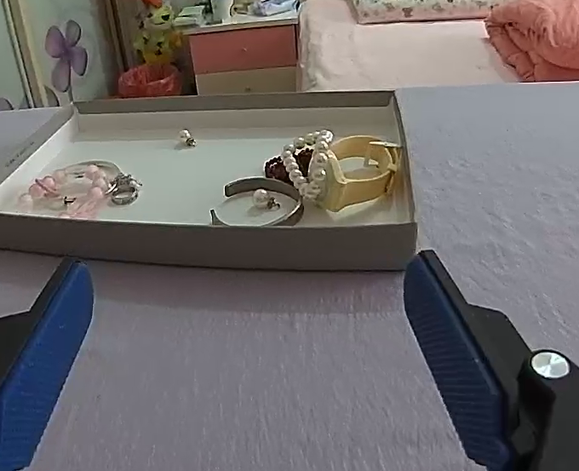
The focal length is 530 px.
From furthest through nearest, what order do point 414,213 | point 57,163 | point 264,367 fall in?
point 57,163, point 414,213, point 264,367

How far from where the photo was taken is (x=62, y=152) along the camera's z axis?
0.478m

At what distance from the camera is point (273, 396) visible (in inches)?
9.78

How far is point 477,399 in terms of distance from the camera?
0.270ft

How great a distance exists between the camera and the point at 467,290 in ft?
0.964

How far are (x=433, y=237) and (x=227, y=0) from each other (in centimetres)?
194.9

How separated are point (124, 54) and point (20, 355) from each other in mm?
2530

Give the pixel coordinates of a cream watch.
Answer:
(362,174)

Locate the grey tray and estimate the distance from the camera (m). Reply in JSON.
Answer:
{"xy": [183, 246], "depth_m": 0.318}

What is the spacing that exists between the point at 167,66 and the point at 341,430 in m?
2.137

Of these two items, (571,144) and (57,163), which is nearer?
(571,144)

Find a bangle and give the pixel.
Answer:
[260,208]

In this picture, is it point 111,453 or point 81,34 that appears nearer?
point 111,453

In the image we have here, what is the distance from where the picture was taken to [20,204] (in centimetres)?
38.5

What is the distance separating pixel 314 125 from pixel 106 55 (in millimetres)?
2022

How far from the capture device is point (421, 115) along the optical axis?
1.600ft

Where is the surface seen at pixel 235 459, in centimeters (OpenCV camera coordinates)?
(-2.2, 10.1, 22.0)

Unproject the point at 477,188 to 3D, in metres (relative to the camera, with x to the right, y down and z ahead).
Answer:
(0.141, -0.031, 0.377)

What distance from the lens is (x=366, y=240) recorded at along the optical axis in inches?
11.79

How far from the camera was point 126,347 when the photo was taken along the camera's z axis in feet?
0.913
